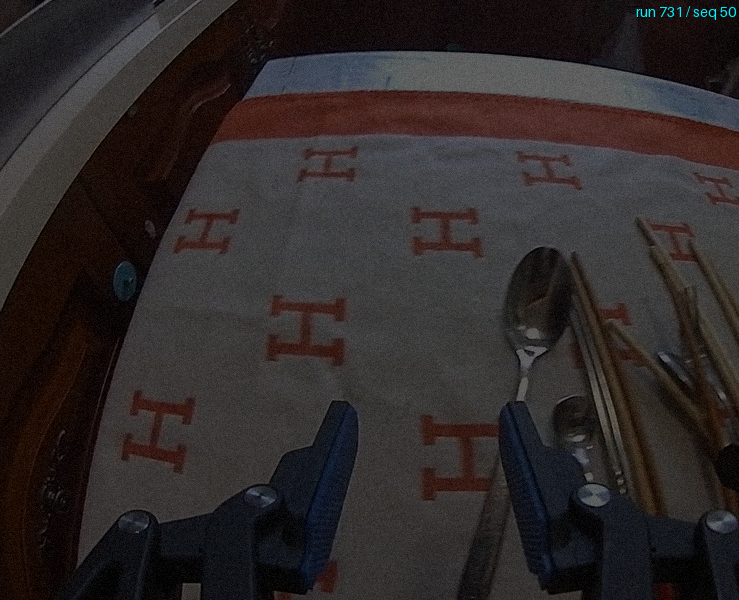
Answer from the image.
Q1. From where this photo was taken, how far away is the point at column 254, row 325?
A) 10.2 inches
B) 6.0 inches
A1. A)

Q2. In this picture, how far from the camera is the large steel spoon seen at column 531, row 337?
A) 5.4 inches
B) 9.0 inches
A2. B)

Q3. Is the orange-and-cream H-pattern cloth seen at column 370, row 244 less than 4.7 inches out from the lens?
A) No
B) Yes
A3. A)

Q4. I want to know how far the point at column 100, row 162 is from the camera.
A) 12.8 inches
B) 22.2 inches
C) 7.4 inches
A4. A)

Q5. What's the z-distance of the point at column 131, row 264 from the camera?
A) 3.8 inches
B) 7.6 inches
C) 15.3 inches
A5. C)

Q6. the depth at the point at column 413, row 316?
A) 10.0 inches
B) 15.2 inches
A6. A)

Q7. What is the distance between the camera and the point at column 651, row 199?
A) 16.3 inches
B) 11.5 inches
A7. B)

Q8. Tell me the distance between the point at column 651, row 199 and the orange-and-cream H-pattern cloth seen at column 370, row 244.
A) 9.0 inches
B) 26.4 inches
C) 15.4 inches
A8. A)

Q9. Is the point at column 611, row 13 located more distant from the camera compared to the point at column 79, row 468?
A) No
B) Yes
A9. B)

